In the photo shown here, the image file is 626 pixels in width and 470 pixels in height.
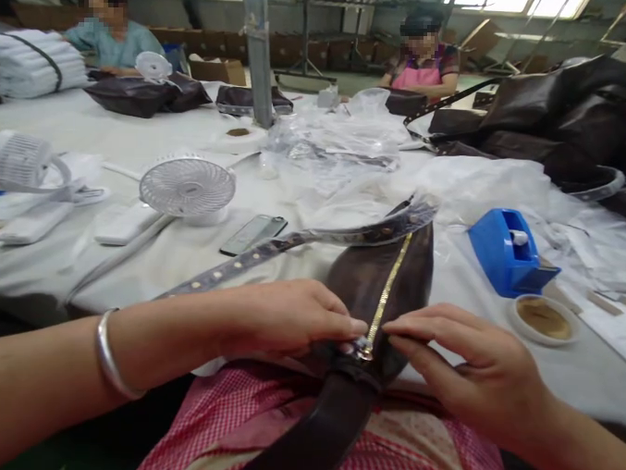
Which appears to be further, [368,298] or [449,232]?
[449,232]

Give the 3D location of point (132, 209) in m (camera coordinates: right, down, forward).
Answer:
(-0.407, -0.076, 0.656)

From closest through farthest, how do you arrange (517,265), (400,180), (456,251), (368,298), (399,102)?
(368,298) → (517,265) → (456,251) → (400,180) → (399,102)

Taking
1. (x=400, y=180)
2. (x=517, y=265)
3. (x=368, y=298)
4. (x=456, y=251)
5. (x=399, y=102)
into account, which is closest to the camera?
(x=368, y=298)

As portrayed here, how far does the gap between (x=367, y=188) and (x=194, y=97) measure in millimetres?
1058

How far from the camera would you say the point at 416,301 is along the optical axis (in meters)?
0.34

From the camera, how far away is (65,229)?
623mm

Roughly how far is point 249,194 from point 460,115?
0.92 meters

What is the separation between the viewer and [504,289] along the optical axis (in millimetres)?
519

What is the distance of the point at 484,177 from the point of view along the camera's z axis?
0.56 m

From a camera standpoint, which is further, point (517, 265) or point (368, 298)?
point (517, 265)

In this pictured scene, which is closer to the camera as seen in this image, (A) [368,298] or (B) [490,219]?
(A) [368,298]

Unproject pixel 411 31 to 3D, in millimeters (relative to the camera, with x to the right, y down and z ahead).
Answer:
(527, -1436, 1391)

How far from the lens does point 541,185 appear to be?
2.063 ft

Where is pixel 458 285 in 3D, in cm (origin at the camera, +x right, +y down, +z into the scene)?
(26.7, 12.3, 53.1)

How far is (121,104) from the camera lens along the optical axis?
1.16 m

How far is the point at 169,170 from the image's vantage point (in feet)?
1.79

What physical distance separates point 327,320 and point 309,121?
2.996ft

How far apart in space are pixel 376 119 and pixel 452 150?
1.053ft

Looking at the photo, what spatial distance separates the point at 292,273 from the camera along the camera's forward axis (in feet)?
1.78

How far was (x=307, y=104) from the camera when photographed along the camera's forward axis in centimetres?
142.2

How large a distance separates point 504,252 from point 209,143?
1.02 m

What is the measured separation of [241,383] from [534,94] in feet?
4.16
